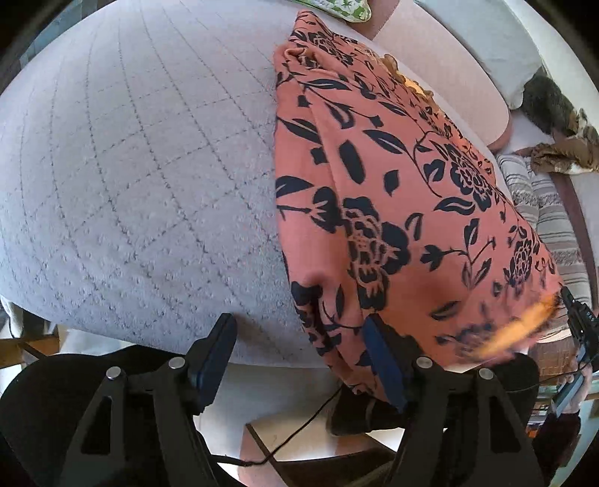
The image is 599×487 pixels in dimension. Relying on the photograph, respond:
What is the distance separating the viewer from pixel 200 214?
13.0cm

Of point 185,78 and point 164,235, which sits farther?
point 185,78

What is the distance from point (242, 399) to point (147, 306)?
1.798ft

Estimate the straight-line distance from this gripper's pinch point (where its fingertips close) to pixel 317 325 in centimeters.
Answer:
1.3

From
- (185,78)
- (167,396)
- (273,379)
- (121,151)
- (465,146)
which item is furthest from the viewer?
(273,379)

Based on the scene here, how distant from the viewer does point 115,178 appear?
0.365ft

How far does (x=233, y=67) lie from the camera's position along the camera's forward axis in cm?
17.1

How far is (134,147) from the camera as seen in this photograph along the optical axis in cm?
12.0

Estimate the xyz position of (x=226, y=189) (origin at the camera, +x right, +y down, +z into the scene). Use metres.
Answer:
(-0.047, -0.045, 0.141)

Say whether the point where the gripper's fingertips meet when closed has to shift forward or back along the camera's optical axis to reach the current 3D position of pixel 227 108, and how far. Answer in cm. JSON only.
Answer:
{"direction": "forward", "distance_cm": 2.6}

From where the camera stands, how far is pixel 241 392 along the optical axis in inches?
20.74

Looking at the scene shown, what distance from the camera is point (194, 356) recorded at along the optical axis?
0.254ft

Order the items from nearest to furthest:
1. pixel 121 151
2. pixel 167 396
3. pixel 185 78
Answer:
pixel 167 396, pixel 121 151, pixel 185 78

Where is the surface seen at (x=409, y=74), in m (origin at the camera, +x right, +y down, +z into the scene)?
(0.299, -0.501, 0.424)

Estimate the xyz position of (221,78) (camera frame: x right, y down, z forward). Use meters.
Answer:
(-0.075, -0.173, 0.163)

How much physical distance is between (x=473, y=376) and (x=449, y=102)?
851 mm

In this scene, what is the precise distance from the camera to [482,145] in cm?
57.3

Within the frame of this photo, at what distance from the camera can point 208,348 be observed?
82 mm

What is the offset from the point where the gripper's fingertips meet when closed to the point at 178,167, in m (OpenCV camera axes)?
(-0.081, -0.096, 0.000)

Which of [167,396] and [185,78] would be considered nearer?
[167,396]

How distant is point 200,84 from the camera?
0.498 ft

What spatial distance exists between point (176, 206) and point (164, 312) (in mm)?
64

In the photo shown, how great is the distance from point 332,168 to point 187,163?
0.096m

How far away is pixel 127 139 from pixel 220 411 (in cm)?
62.7

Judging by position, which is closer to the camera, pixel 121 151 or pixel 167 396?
pixel 167 396

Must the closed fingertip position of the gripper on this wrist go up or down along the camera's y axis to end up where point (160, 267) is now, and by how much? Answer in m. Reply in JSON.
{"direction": "up", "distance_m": 0.030}

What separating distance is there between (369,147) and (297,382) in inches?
24.72
